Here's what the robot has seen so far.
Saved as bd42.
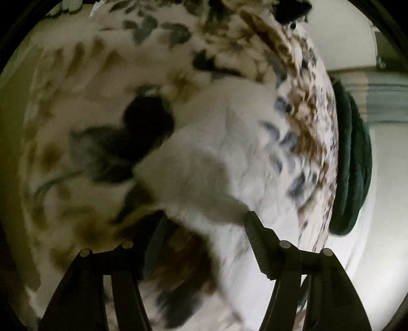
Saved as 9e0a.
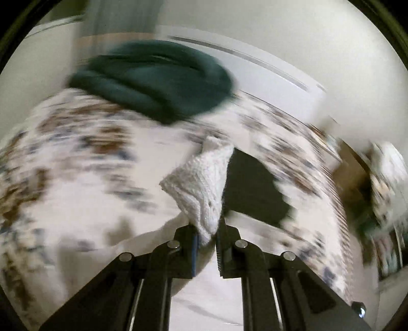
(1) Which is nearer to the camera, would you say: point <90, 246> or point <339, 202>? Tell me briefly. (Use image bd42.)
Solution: Point <90, 246> is closer.
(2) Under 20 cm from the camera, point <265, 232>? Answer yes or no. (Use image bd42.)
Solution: Yes.
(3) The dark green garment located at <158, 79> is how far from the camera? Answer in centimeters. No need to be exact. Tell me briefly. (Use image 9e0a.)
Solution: 51 cm or so.
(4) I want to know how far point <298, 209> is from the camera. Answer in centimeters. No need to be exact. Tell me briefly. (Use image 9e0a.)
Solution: 45 cm, roughly.
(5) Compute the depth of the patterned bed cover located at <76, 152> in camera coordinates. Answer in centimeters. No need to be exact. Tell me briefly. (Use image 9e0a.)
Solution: I'd estimate 33 cm.
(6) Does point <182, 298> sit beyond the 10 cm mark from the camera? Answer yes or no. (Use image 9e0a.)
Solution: Yes.
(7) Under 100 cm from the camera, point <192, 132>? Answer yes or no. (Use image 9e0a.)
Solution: Yes.
